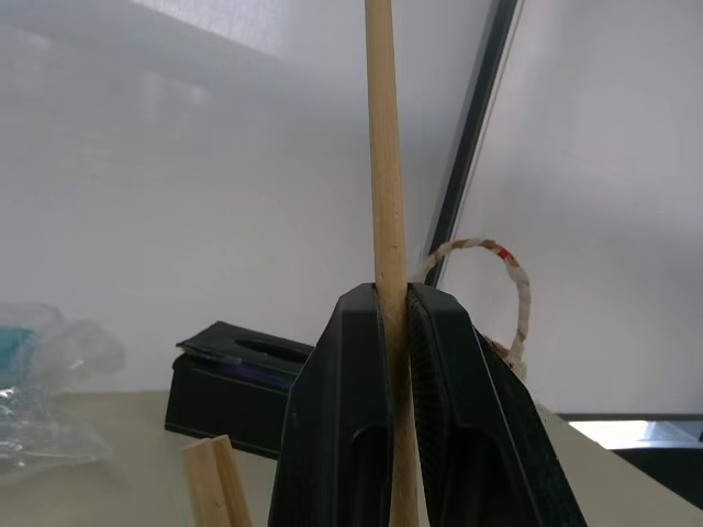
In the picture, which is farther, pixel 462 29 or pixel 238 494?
pixel 462 29

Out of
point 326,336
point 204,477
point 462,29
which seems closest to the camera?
point 326,336

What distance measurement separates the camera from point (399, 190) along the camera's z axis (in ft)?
0.321

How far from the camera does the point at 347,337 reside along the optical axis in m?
0.070

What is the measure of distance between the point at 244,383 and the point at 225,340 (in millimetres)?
65

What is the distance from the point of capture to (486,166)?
84.3 centimetres

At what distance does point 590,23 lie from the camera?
83.3cm

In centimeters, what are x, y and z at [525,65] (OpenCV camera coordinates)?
(32.9, -38.3, 81.4)

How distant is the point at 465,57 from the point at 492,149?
0.603ft

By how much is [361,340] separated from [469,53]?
0.897 meters

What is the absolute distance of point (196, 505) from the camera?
0.123 metres

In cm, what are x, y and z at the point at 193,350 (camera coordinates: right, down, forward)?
(-15.9, 8.5, 43.9)

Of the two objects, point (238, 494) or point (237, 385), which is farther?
point (237, 385)

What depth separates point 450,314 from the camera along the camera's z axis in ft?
0.249

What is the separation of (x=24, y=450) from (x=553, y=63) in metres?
0.975

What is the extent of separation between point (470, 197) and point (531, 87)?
0.785ft

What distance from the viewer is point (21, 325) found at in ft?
1.346

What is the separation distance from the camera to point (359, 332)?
0.071 meters

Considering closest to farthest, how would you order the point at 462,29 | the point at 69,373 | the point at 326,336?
1. the point at 326,336
2. the point at 69,373
3. the point at 462,29

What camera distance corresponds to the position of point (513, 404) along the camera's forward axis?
0.206 ft

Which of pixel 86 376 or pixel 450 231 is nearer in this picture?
pixel 86 376

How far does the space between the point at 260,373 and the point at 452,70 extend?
0.678 m

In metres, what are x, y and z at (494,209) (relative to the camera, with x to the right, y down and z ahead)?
(0.289, -0.117, 0.875)
